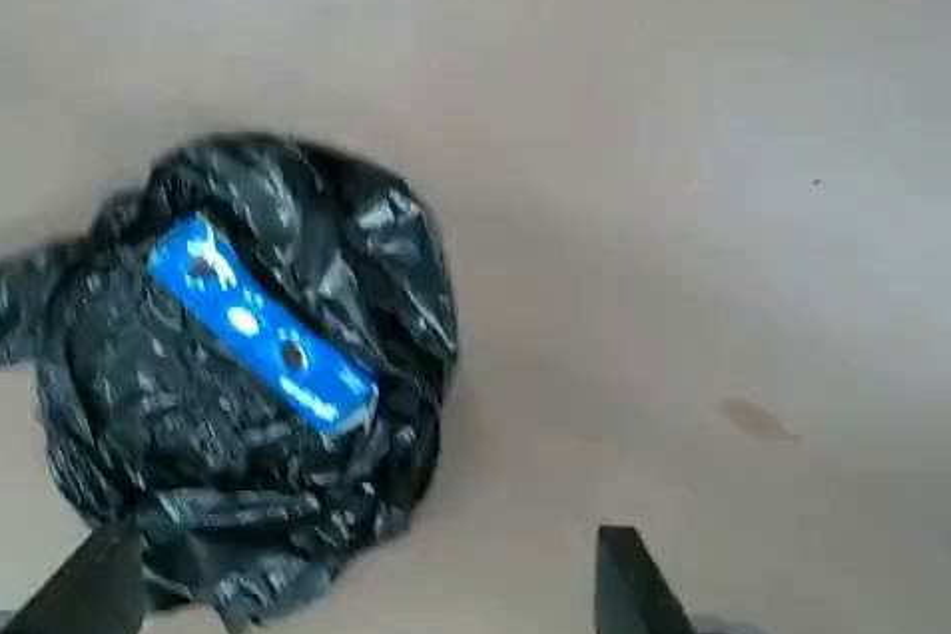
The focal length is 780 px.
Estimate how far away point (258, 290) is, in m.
0.530
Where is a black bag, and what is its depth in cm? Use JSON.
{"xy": [240, 377], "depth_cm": 60.7}
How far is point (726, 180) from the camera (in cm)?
57.0
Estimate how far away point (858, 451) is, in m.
0.627
